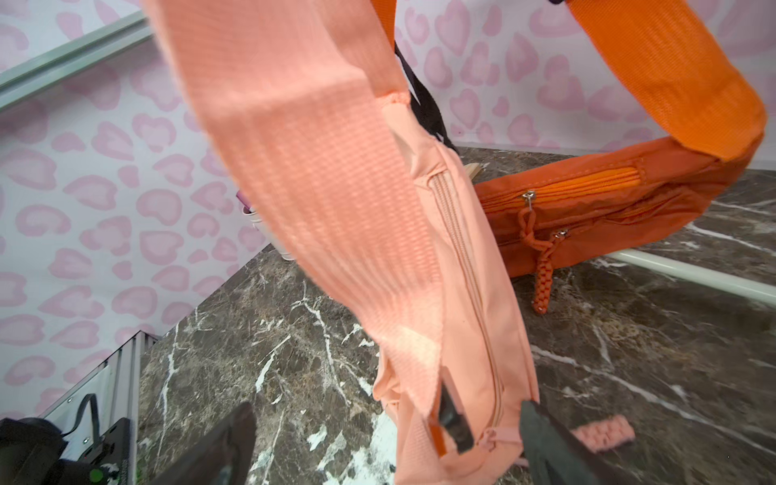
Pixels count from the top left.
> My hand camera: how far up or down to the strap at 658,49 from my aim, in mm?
112 mm up.
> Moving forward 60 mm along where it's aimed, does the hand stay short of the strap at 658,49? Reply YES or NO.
YES.
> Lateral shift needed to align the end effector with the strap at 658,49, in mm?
154 mm to the right.
